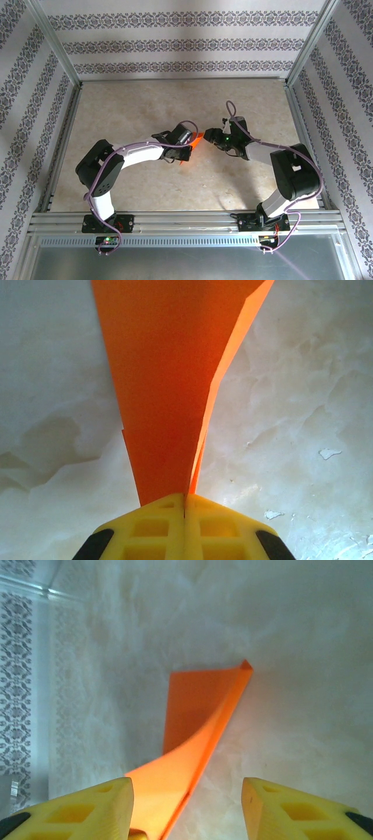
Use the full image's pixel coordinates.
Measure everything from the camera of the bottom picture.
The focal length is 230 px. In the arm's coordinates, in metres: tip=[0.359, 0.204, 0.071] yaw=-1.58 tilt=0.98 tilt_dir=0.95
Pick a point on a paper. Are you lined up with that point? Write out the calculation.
Paper: pixel (198, 712)
Spot straight below the gripper: (269, 766)
Offset right in the image ≈ -0.059 m
Offset up in the image ≈ 0.031 m
Image right, in the arm's axes = (cos(yaw), sin(yaw)) = (cos(-1.58), sin(-1.58)) = (-0.009, -1.000)
Image up, in the arm's axes = (-sin(yaw), cos(yaw)) = (1.000, -0.009)
Move = offset right × image right + offset up × image up = -0.059 × (-0.009, -1.000) + 0.031 × (1.000, -0.009) = (0.032, 0.059) m
New position = tip + move = (0.359, 0.204) + (0.032, 0.059) = (0.391, 0.263) m
Distance to move = √(0.032² + 0.059²) = 0.067 m
Lined up (within 0.02 m)? 0.067 ≥ 0.02, so no
